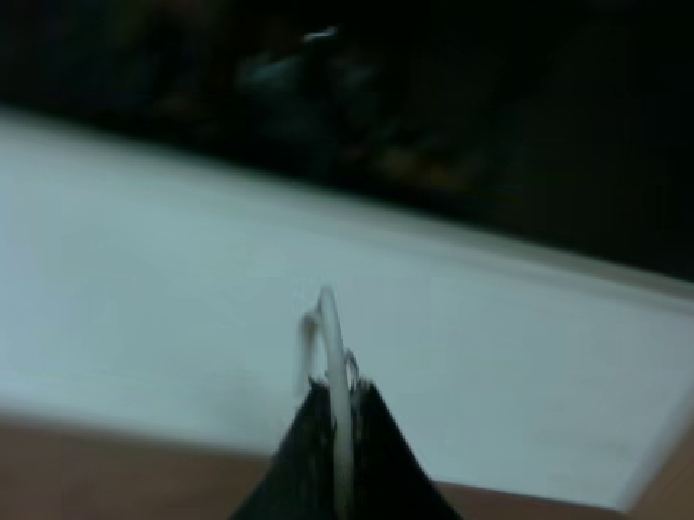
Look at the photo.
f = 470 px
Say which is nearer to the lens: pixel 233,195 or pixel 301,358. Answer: pixel 233,195
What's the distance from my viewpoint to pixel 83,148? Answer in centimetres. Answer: 47.2
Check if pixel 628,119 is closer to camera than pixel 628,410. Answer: yes
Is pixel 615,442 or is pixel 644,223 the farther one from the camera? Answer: pixel 615,442
